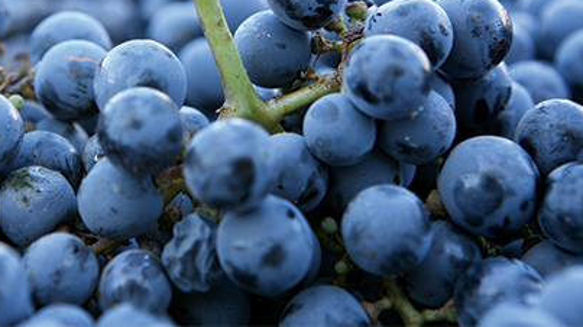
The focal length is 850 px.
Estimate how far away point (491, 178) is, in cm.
11.3
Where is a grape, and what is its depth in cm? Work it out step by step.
Pixel: (266, 246)
Endpoints: (216, 252), (317, 242)
Size in the image = √((317 − 216)² + (252 − 242)²) = 101 px
True size ≈ 1.3 cm
Distance from the camera = focal length × true size ÷ size in the image = 850 × 1.3 ÷ 101 = 10.9 cm
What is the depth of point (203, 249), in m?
0.108
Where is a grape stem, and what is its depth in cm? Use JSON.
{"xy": [229, 51], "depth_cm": 12.0}
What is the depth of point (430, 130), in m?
0.114
